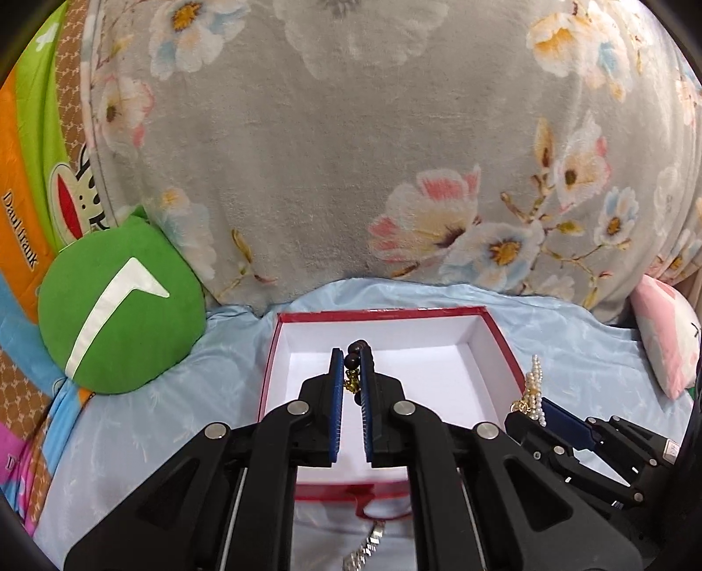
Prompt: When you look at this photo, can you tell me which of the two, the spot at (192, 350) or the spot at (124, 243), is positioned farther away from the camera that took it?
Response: spot at (192, 350)

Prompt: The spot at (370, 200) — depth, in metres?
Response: 0.387

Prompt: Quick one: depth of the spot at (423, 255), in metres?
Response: 0.460

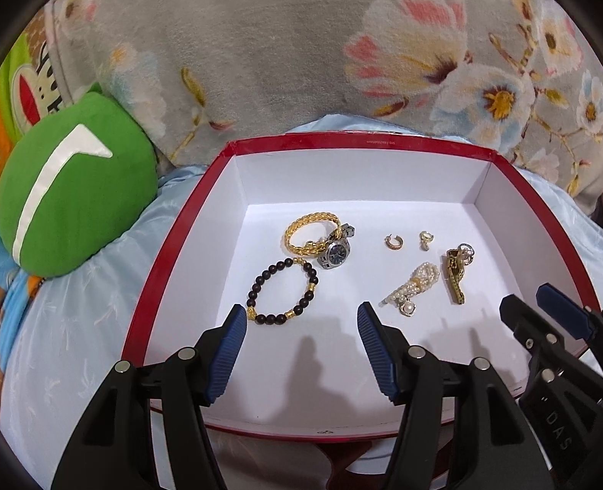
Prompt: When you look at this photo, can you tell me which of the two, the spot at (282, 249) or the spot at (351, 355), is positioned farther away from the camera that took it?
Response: spot at (282, 249)

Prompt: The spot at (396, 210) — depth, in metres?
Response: 0.265

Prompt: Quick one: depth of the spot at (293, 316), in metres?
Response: 0.187

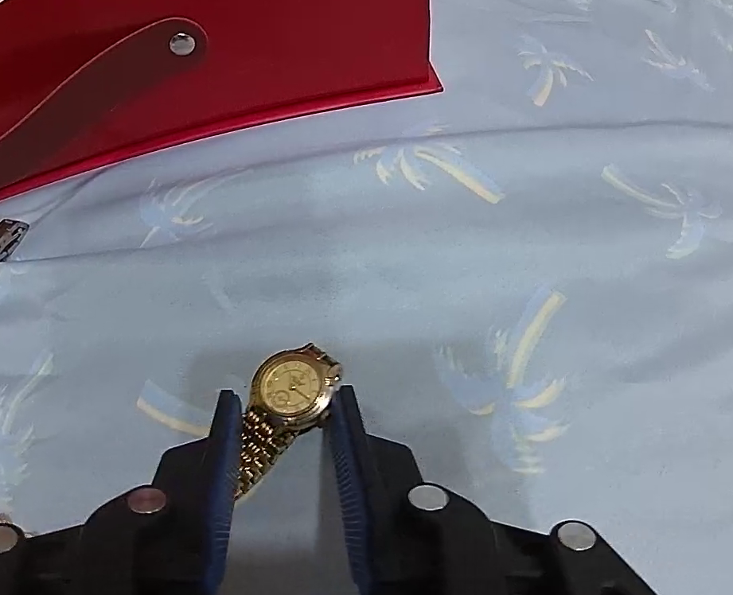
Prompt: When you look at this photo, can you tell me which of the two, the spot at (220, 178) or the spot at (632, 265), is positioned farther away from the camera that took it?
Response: spot at (220, 178)

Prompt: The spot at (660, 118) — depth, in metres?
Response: 0.184

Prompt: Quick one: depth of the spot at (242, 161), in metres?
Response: 0.182

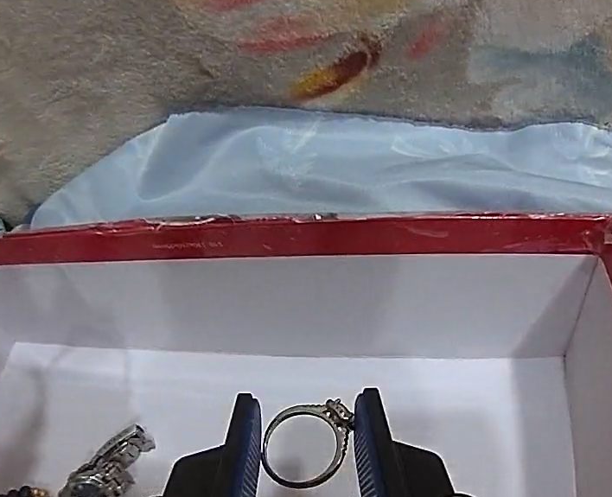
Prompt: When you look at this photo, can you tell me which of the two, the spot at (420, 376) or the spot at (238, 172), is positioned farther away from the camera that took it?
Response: spot at (238, 172)

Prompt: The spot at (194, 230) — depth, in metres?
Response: 0.203

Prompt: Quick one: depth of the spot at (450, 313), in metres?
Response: 0.213

